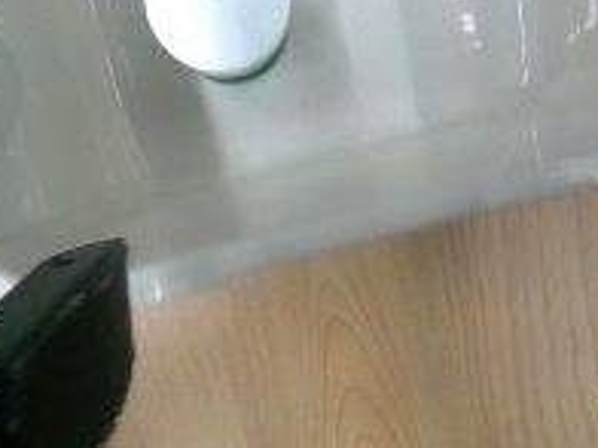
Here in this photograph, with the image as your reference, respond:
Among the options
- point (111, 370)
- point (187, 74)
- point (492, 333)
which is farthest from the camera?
point (492, 333)

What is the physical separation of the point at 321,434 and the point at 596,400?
0.115 meters

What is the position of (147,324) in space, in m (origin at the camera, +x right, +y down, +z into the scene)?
(-0.059, 0.039, 0.257)

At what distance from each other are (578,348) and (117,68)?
210mm

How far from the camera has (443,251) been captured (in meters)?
0.258

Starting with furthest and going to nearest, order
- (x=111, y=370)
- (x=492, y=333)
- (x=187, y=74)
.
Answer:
(x=492, y=333), (x=187, y=74), (x=111, y=370)

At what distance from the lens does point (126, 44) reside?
24.1 centimetres

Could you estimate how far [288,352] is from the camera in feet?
0.858

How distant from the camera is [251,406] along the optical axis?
26.4 cm

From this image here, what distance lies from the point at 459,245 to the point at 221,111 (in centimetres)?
10.4

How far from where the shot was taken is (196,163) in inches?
9.76

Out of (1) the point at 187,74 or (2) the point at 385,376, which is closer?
(1) the point at 187,74

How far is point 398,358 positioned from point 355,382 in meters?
0.020

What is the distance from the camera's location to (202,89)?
24.4 cm

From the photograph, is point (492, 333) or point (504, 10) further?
point (492, 333)

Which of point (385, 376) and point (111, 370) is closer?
point (111, 370)

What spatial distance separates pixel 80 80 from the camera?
238 mm

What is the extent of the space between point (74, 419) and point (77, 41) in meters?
0.188

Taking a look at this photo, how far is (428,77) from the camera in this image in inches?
9.69

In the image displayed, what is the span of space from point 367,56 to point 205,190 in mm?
77

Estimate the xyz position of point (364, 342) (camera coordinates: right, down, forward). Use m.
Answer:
(0.026, 0.047, 0.263)

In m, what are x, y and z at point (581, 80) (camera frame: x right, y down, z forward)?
(0.101, -0.051, 0.239)

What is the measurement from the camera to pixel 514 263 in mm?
260
